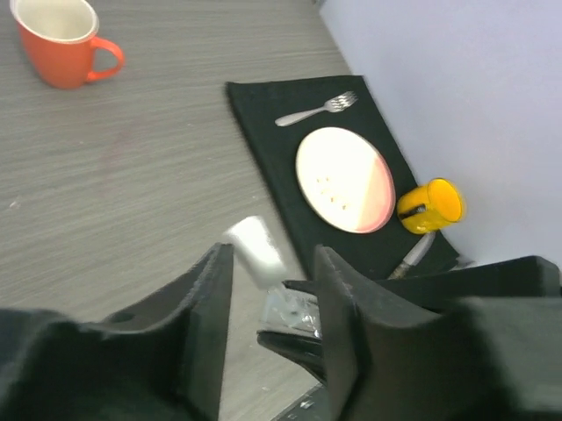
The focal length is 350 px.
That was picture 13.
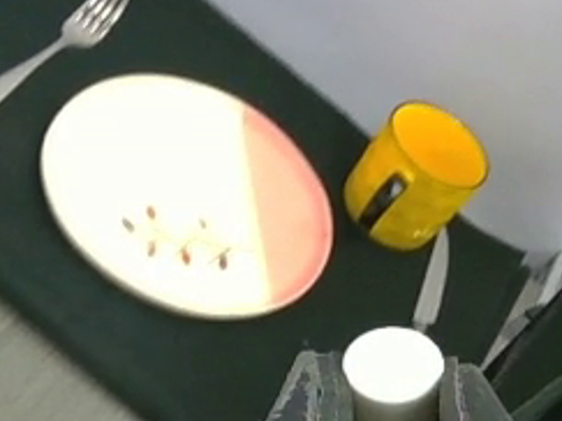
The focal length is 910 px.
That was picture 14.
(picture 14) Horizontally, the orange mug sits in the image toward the right.
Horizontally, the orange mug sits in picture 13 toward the left.
